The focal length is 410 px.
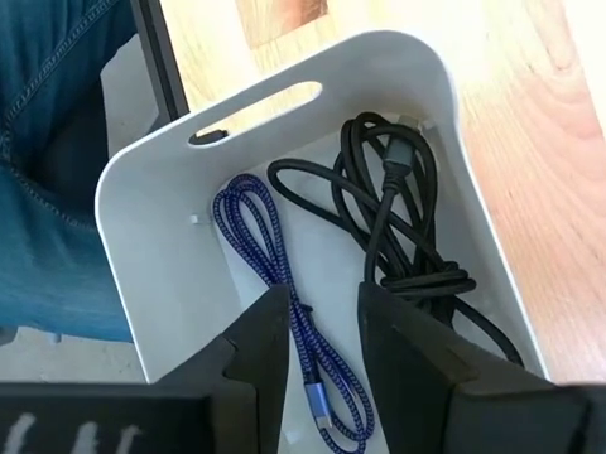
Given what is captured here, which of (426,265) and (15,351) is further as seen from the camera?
(15,351)

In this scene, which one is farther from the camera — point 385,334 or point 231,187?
point 231,187

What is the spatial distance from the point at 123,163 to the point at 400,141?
0.354 feet

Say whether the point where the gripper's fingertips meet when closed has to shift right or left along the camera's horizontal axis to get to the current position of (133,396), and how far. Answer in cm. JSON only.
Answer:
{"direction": "left", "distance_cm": 2.0}

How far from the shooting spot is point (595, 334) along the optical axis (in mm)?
178

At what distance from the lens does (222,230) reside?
0.694 feet

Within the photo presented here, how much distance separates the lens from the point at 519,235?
0.185 m

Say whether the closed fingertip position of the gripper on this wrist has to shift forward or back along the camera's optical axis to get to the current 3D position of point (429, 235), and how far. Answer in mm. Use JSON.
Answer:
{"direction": "forward", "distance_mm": 61}

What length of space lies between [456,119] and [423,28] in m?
0.091

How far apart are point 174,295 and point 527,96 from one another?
6.98 inches

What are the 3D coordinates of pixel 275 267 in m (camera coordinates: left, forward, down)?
(0.014, 0.209, 0.021)

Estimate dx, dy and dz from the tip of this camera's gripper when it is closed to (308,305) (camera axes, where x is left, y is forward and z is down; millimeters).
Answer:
(2, 102, 21)

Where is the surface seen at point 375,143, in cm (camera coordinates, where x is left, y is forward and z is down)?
(-3.2, 18.2, -3.7)

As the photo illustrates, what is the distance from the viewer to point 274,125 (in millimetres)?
171

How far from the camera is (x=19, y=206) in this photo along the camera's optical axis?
1.634 feet

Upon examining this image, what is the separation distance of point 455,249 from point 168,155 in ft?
0.432

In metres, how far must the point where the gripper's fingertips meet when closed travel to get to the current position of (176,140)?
0.086

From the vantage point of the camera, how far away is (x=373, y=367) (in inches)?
3.64

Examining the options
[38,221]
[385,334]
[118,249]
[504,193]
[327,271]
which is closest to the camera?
[385,334]

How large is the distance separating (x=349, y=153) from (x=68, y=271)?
0.431 metres

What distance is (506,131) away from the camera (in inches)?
7.26

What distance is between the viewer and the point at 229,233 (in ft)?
0.693

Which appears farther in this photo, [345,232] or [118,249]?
[345,232]

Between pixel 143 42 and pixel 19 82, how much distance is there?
429 millimetres

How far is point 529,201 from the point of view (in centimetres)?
18.3

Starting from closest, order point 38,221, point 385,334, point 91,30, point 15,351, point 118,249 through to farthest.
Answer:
point 385,334
point 118,249
point 38,221
point 91,30
point 15,351

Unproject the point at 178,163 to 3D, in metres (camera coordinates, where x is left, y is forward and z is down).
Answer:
(0.053, 0.171, -0.027)
